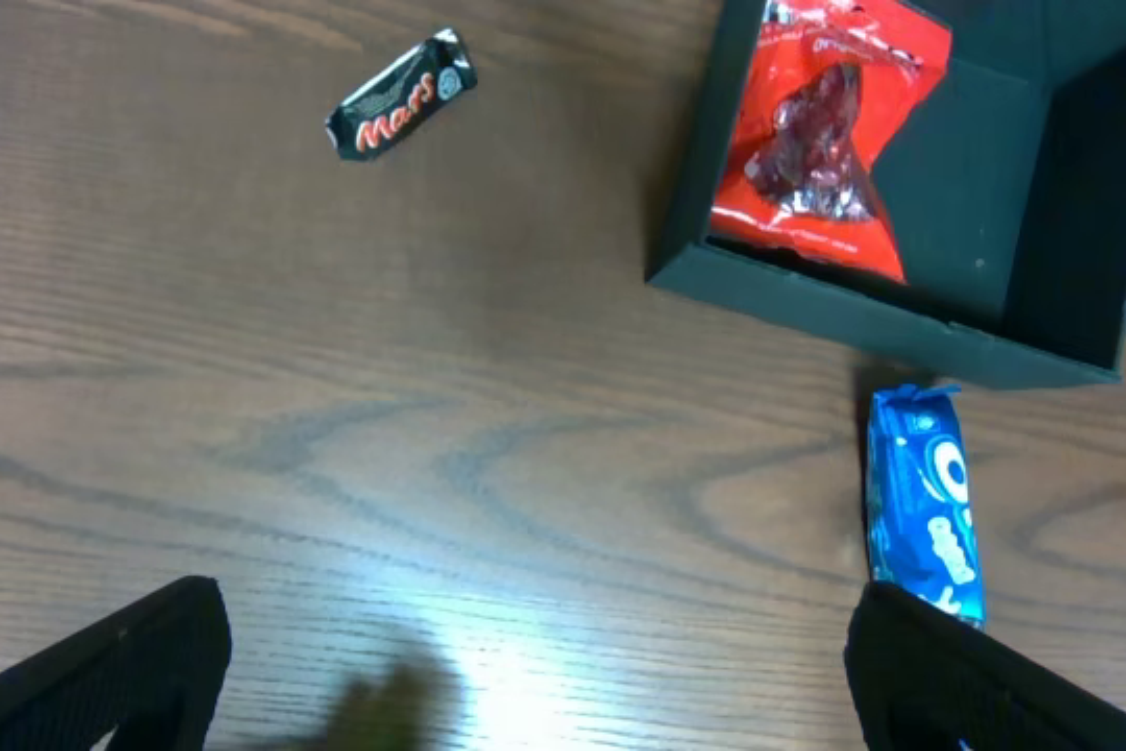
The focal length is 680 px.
- What's the camera depth reading for the blue Oreo pack at (918, 510)?
- Roughly 12.7 inches.
- From this vantage point, how far off is the small sweet at (405, 94)?
- Looks like 13.2 inches.
- What distance is there between the red snack packet at (849, 63) and the small sweet at (405, 94)?
- Just about 8.6 inches.
- How long is it, the small sweet at (405, 94)?
- I make the small sweet at (405, 94) about 3.2 inches.
- What width must the gripper clear to close on the small sweet at (405, 94)?
- Around 1.2 inches, I'd say.
